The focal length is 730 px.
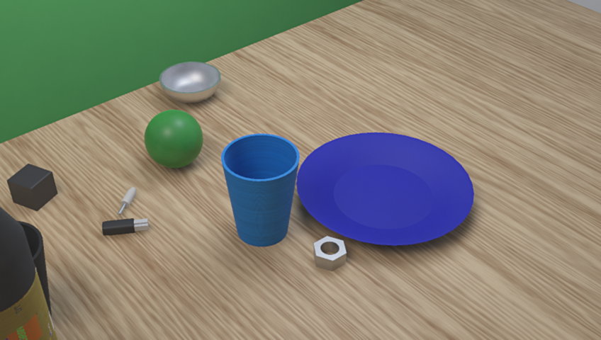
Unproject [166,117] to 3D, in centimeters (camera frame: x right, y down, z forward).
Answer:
(-15.9, -6.3, 86.6)

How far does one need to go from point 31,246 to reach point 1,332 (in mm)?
164

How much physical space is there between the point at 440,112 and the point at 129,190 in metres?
0.437

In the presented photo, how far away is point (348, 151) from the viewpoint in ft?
2.995

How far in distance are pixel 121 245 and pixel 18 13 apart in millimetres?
577

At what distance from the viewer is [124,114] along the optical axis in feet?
3.266

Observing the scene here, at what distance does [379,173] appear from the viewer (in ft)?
2.931

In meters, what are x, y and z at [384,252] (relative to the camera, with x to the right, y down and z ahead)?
(0.092, 0.090, 0.792)

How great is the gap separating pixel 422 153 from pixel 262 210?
9.99 inches

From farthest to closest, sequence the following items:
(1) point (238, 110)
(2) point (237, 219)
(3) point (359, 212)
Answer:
(1) point (238, 110)
(3) point (359, 212)
(2) point (237, 219)

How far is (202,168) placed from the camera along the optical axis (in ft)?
2.964

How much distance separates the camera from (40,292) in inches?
22.28

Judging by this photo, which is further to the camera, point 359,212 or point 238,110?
point 238,110

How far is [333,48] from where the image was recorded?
1.148 metres

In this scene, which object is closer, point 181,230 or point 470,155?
point 181,230

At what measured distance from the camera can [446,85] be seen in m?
1.065

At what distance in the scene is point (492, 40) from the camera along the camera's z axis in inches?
46.31
